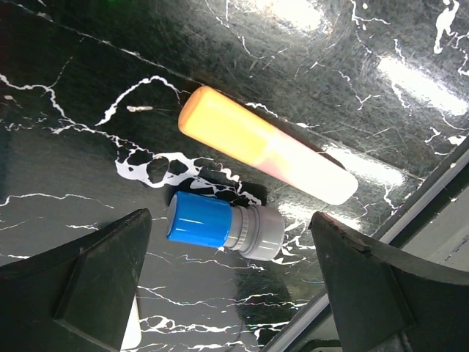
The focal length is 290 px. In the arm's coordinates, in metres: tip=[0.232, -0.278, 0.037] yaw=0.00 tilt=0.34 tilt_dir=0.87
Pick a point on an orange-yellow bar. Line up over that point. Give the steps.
Orange-yellow bar: pixel (212, 119)
Spot straight below the gripper: (222, 186)
Gap right in the picture ≈ -0.007 m
Gap up in the picture ≈ 0.052 m
Picture right, in the arm's axes = (cos(yaw), sin(yaw)) = (cos(0.00), sin(0.00)) = (1.000, 0.000)
Picture up, in the arm's axes = (-sin(yaw), cos(yaw)) = (0.000, 1.000)
Move = gap right × picture right + gap up × picture up = -0.007 × (1.000, 0.000) + 0.052 × (0.000, 1.000) = (-0.007, 0.052) m
New position = tip + move = (0.232, -0.278) + (-0.007, 0.052) = (0.225, -0.226) m
Distance to move = √((-0.007)² + 0.052²) = 0.052 m
Lined up before the move (within 0.02 m)? 0.052 ≥ 0.02, so no
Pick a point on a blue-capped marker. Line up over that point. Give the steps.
Blue-capped marker: pixel (201, 220)
Spot straight below the gripper: (222, 186)
Gap right in the picture ≈ -0.016 m
Gap up in the picture ≈ -0.005 m
Picture right, in the arm's axes = (cos(yaw), sin(yaw)) = (cos(0.00), sin(0.00)) = (1.000, 0.000)
Picture up, in the arm's axes = (-sin(yaw), cos(yaw)) = (0.000, 1.000)
Move = gap right × picture right + gap up × picture up = -0.016 × (1.000, 0.000) + (-0.005) × (0.000, 1.000) = (-0.016, -0.005) m
New position = tip + move = (0.232, -0.278) + (-0.016, -0.005) = (0.216, -0.283) m
Distance to move = √((-0.016)² + (-0.005)²) = 0.017 m
Lined up before the move (within 0.02 m)? 0.017 < 0.02, so yes
